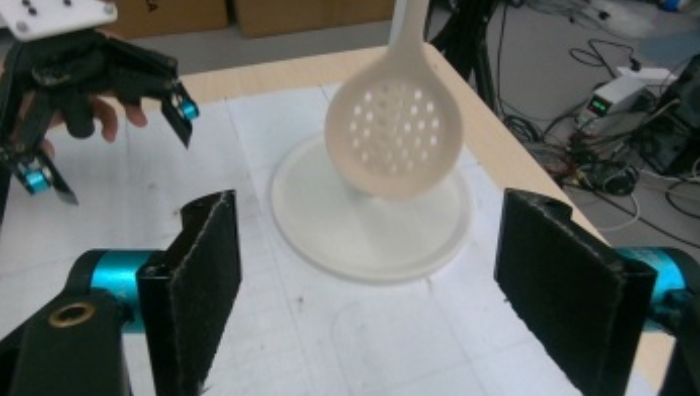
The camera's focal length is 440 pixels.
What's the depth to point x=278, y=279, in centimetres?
39.3 centimetres

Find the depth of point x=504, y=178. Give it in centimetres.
52.8 centimetres

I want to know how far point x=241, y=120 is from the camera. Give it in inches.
21.1 inches

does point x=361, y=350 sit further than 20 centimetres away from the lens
Yes

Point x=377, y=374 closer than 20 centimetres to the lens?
No

